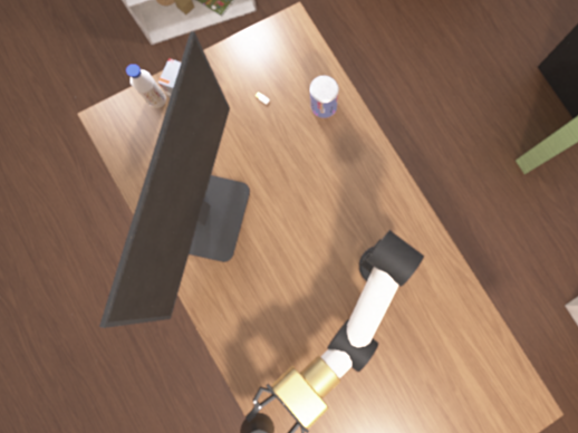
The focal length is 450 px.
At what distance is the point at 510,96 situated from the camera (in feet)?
6.81

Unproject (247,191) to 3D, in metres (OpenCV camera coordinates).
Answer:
(-0.109, -0.066, 1.240)

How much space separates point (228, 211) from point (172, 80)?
13.83 inches

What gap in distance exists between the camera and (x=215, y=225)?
4.032ft

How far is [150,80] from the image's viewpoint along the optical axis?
1199mm

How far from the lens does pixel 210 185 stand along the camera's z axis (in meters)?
1.25

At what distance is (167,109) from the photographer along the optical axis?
0.83m

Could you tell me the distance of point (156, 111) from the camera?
1.31 meters

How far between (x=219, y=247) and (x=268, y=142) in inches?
12.46

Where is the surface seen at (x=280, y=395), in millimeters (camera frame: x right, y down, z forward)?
(-16, 373, 944)

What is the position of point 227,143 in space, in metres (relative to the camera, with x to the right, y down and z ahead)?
(-0.166, -0.200, 1.279)

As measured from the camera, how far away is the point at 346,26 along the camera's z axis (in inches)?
86.36

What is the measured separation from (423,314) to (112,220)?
4.837ft

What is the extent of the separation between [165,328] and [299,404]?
1179 mm

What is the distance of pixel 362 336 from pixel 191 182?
1.627 feet

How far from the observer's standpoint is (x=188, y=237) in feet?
3.54

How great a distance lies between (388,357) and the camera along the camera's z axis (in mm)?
1145
